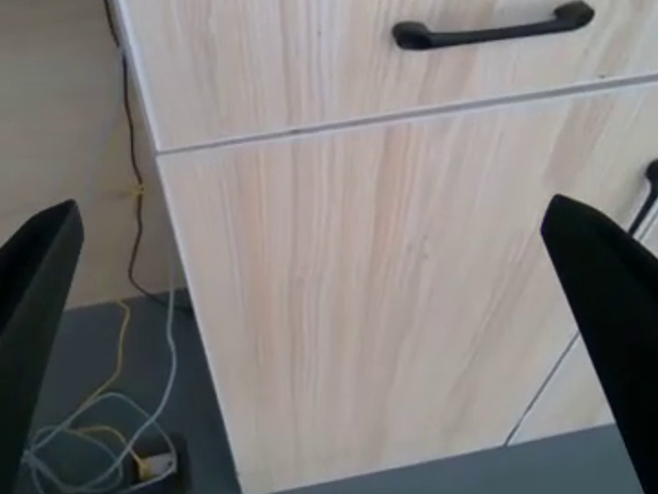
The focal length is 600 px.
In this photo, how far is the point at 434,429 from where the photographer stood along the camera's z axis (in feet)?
3.080

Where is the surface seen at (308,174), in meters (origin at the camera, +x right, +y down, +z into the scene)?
(-0.015, -0.048, 0.398)

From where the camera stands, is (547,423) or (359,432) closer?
(359,432)

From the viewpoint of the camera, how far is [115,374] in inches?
45.38

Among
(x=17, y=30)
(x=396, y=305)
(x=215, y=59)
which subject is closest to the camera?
(x=215, y=59)

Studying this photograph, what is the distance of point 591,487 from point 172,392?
0.766 meters

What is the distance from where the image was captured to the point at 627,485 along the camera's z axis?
1072 mm

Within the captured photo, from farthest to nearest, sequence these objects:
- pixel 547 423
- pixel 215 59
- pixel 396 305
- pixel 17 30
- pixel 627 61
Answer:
pixel 547 423 → pixel 17 30 → pixel 396 305 → pixel 627 61 → pixel 215 59

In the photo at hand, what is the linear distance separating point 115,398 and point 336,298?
0.764m

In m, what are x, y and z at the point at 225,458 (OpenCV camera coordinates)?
(-0.192, 0.386, 1.079)

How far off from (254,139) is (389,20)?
4.01 inches

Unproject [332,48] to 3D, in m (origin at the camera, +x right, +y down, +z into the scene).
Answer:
(0.001, -0.108, 0.324)

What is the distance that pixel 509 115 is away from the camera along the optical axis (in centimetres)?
41.3

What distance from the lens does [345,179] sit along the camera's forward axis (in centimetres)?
41.3

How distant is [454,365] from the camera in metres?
0.750

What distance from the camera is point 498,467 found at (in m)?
1.087

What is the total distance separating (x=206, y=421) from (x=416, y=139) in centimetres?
86.5

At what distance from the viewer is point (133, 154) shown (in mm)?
981

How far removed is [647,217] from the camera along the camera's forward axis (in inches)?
23.17

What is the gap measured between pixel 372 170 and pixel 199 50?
15.4 cm

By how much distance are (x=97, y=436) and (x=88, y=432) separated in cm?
2.0

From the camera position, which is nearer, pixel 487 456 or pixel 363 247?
pixel 363 247

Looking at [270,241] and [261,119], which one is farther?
[270,241]
